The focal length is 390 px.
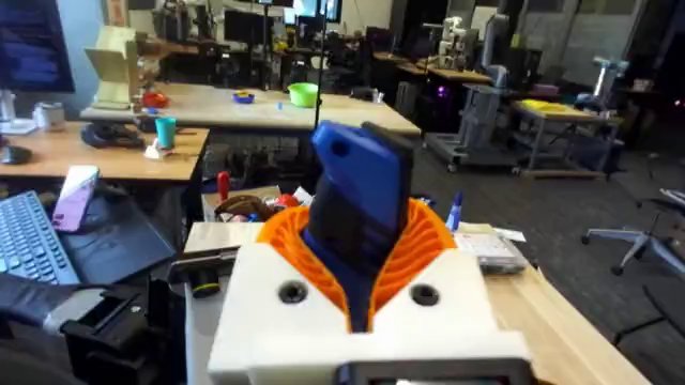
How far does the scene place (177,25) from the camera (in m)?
4.201

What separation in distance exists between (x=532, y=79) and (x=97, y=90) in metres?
4.143

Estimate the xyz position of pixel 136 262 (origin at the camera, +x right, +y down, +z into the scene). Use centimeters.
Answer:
(-39.5, 14.2, 73.3)

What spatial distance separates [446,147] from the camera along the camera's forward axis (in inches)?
160.04

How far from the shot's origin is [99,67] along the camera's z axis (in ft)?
6.864

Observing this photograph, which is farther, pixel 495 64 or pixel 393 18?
pixel 393 18

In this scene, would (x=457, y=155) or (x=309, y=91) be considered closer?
(x=309, y=91)

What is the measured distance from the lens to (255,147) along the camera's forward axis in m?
2.995

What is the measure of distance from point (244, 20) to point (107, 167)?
10.956ft

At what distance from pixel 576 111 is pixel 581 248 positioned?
193.6 cm

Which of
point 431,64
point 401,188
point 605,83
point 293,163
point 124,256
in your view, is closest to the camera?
point 401,188

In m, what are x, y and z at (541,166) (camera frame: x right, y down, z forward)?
(1.998, -0.212, 4.033)

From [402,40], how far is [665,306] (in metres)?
4.883

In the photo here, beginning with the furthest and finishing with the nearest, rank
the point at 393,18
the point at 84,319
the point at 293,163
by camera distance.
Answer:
the point at 393,18, the point at 293,163, the point at 84,319

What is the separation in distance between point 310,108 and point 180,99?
798mm

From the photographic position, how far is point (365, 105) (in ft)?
9.448

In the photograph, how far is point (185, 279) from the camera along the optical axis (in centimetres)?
28.1

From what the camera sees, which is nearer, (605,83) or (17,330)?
(17,330)

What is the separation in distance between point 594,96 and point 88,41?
4587mm

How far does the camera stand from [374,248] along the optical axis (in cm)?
14.7

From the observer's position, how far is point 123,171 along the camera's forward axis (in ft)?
4.508

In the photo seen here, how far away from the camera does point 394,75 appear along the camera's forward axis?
16.857ft

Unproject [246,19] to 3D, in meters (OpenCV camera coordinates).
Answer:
(-1.085, -1.809, 4.227)
